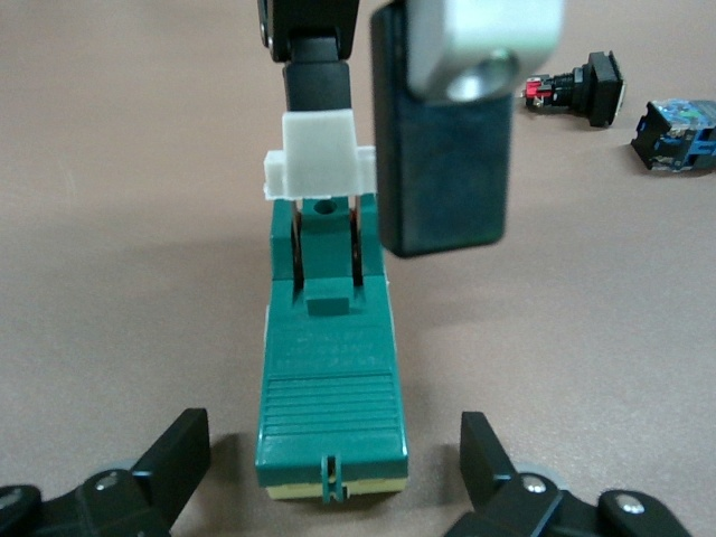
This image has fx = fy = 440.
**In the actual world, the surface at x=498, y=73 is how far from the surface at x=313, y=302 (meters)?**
0.098 m

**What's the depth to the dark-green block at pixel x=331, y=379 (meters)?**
0.135 m

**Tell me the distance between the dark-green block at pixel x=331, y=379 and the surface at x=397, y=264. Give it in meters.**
0.089 m

